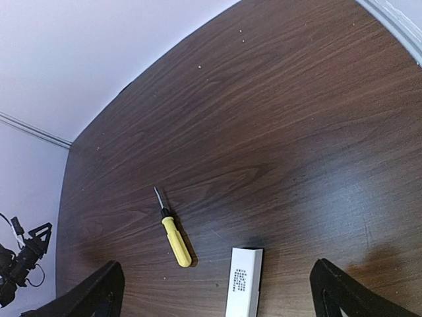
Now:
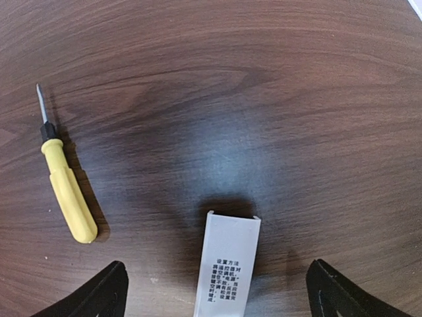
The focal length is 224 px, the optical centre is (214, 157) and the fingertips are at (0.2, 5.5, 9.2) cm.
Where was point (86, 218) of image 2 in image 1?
[185, 254]
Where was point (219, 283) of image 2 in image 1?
[237, 281]
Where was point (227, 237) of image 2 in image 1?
[240, 258]
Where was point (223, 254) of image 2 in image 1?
[238, 266]
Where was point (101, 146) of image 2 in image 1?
[192, 219]
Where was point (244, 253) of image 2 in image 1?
[249, 266]
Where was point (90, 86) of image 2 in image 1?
[183, 186]
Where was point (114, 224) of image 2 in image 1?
[200, 257]
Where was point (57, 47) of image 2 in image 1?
[161, 161]
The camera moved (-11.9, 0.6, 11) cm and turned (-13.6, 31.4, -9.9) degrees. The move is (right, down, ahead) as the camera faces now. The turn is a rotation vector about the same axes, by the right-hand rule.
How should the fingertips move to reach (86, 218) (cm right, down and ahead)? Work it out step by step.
Same point in image 1: (185, 254)
Lens distortion: too large to triangulate
Depth ≈ 13.1 cm
Right of the camera ≈ -8.7 cm
Down from the camera ≈ 4.1 cm
Offset = (right, down, depth) − fingertips = (-8.7, 4.1, 13.1) − (0.2, 5.5, 9.2) = (-8.9, -1.4, 3.9) cm
Would closing now pinch that exact spot? no
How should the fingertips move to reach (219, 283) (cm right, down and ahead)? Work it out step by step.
Same point in image 1: (237, 281)
Lens distortion: large, but it has little effect on this depth
With the camera's turn undone = (237, 281) rotated by (13.6, -31.4, 9.9) degrees = (92, 219)
Disparity in x = 92 − 219 = -127 px
Pixels from centre = 92 − 214 = -122 px
Depth = (focal length × move right − pixels from centre × move ahead) / disparity = (224 × (-11.9) − (-122) × 11) / (-127) = (-2665.6 − (-1342)) / (-127) = -1323.6 / (-127) = 10.4 cm
Right of the camera ≈ 0.3 cm
Down from the camera ≈ 6.5 cm
Offset = (right, down, depth) − fingertips = (0.3, 6.5, 10.4) − (0.2, 5.5, 9.2) = (0.1, 1.0, 1.2) cm
Would closing now pinch that exact spot? maybe
